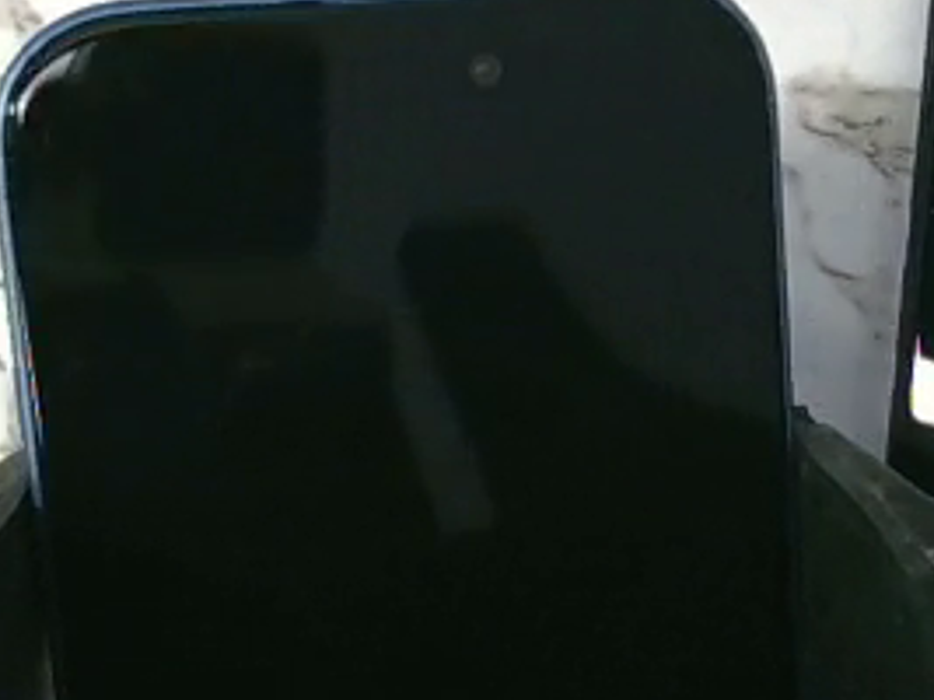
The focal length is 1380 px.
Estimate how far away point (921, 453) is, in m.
0.152
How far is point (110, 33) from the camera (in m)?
0.118
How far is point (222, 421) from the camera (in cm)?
12.2
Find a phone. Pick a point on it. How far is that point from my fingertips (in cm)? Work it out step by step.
Where the fingertips would meet: at (449, 459), depth ≈ 14.9 cm
Phone: at (400, 271), depth ≈ 12.3 cm
Ahead = object depth − fingertip depth = 12.3 − 14.9 = -2.6 cm
Right of the fingertips ≈ -0.3 cm
Down from the fingertips ≈ -2.0 cm
Straight-line distance = √(ahead² + right² + down²) = √((-2.6)² + (-0.3)² + (-2.0)²) = 3.3 cm
